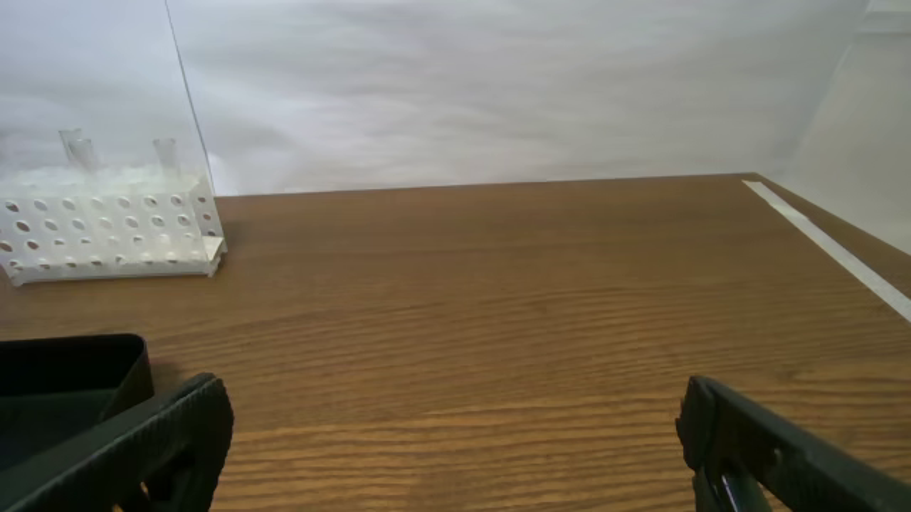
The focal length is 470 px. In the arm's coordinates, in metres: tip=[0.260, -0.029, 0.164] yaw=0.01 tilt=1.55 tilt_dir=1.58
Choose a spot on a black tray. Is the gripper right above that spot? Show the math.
Black tray: pixel (74, 379)
Spot straight below the gripper: below the image
Gap right in the image ≈ -0.260 m
Gap up in the image ≈ 0.160 m
Image right, in the arm's axes = (cos(yaw), sin(yaw)) = (cos(0.01), sin(0.01)) = (1.000, 0.010)
Image up, in the arm's axes = (-sin(yaw), cos(yaw)) = (-0.010, 1.000)
Move = gap right * image right + gap up * image up = -0.260 * (1.000, 0.010) + 0.160 * (-0.010, 1.000) = (-0.262, 0.157) m
Goal = tip + move = (0.260, -0.029) + (-0.262, 0.157) = (-0.002, 0.128) m
Length of the move = sqrt((-0.262)^2 + 0.157^2) = 0.305 m
Lined up (within 0.02 m)? 0.305 >= 0.02, so no
